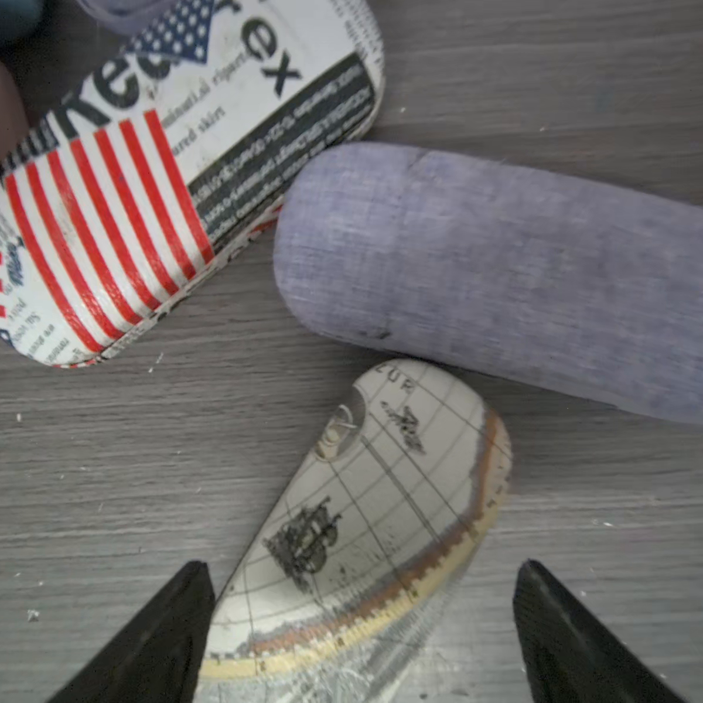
<question>A hand reaching in from which edge of the photo is more likely to knock the flag-and-newsprint case near (131, 201), left or right?</question>
<answer>left</answer>
<question>Would pulling the flag-and-newsprint case near (131, 201) to the right bring it closer to the centre of the photo?</question>
<answer>yes</answer>
<question>To move the lilac case near (532, 281) farther from the frame's centre, would a right or left pan of the camera help?</question>
<answer>left</answer>
